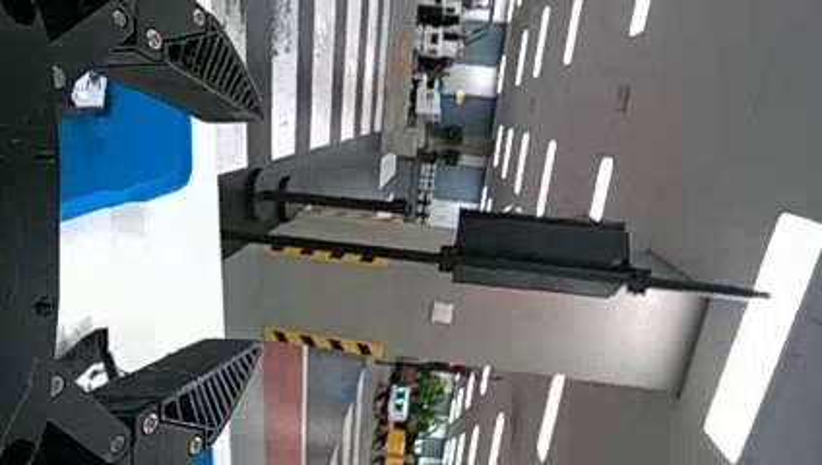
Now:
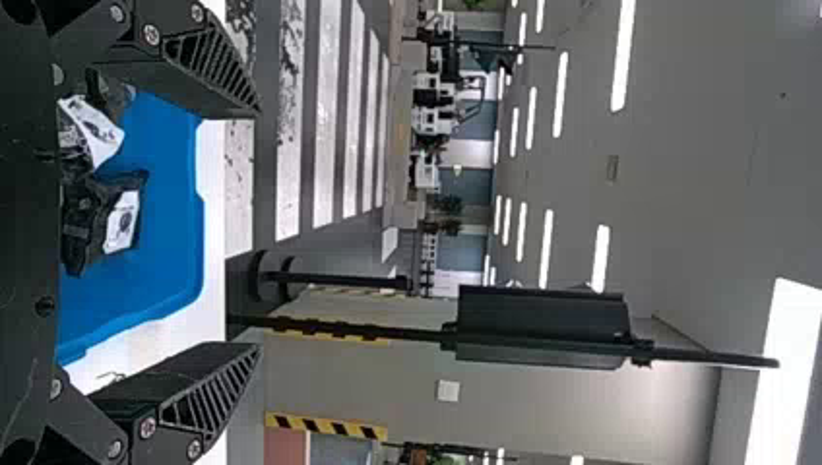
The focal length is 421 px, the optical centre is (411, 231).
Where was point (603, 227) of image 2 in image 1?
[607, 158]
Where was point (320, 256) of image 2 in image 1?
[317, 178]
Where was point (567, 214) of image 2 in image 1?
[571, 145]
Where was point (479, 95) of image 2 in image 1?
[488, 16]
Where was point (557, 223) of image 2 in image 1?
[559, 155]
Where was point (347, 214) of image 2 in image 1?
[345, 136]
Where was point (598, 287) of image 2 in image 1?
[597, 218]
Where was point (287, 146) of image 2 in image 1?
[283, 57]
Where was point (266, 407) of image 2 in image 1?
[266, 323]
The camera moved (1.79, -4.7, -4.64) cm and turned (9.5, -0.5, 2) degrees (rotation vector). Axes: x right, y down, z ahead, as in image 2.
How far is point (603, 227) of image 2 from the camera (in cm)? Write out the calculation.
Same point in image 1: (607, 158)
Lens distortion: small
Without the rotation = (607, 158) rotated by (-9.5, 0.5, -2) degrees = (607, 222)
Disparity in y = 222 - 227 = -5 px, too small to triangulate
Estimated depth ≈ 434.2 cm
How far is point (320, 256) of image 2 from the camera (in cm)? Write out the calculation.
Same point in image 1: (317, 178)
Lens distortion: small
Without the rotation = (317, 178) rotated by (-9.5, 0.5, -2) degrees = (321, 251)
Disparity in y = 251 - 256 = -5 px, too small to triangulate
Estimated depth ≈ 375.6 cm
